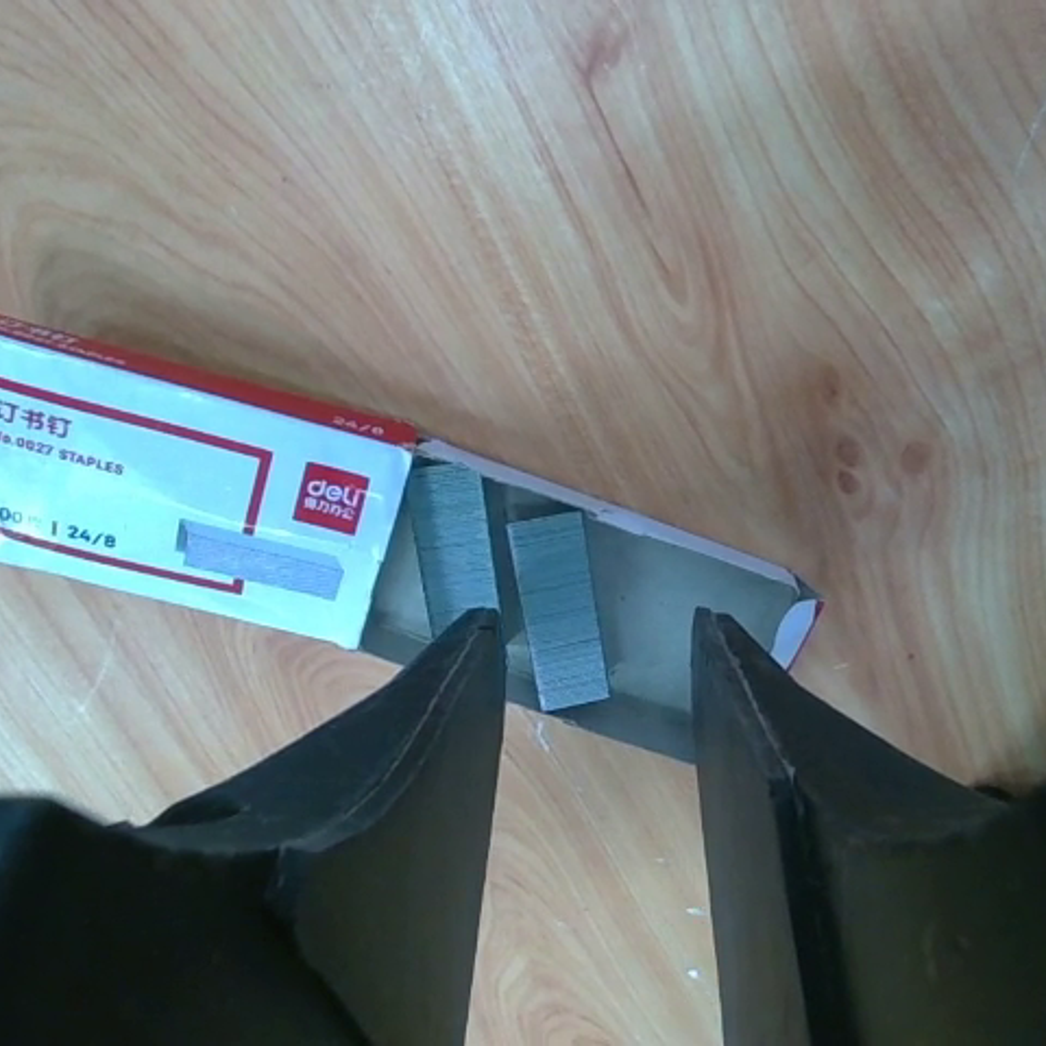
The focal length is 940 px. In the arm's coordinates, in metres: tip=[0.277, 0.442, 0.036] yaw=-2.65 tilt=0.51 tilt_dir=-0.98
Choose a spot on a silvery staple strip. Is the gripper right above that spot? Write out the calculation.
Silvery staple strip: at (545, 539)
Spot straight below the gripper: (565, 601)
Gap right in the picture ≈ -0.003 m
Gap up in the picture ≈ 0.011 m
Picture right, in the arm's axes = (cos(yaw), sin(yaw)) = (cos(-2.65), sin(-2.65)) = (-0.882, -0.472)
Picture up, in the arm's axes = (-sin(yaw), cos(yaw)) = (0.472, -0.882)
Move = gap right × picture right + gap up × picture up = -0.003 × (-0.882, -0.472) + 0.011 × (0.472, -0.882) = (0.008, -0.008) m
Goal = tip + move = (0.277, 0.442) + (0.008, -0.008) = (0.285, 0.434) m
Distance to move = √(0.008² + (-0.008)²) = 0.011 m
Lined up (within 0.02 m)? 0.011 < 0.02, so yes
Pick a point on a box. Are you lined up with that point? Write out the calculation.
Box: at (134, 473)
Spot straight below the gripper: (565, 601)
Gap right in the picture ≈ -0.061 m
Gap up in the picture ≈ 0.027 m
Picture right, in the arm's axes = (cos(yaw), sin(yaw)) = (cos(-2.65), sin(-2.65)) = (-0.882, -0.472)
Picture up, in the arm's axes = (-sin(yaw), cos(yaw)) = (0.472, -0.882)
Move = gap right × picture right + gap up × picture up = -0.061 × (-0.882, -0.472) + 0.027 × (0.472, -0.882) = (0.067, 0.005) m
Goal = tip + move = (0.277, 0.442) + (0.067, 0.005) = (0.344, 0.447) m
Distance to move = √(0.067² + 0.005²) = 0.067 m
Lined up (within 0.02 m)? 0.067 ≥ 0.02, so no
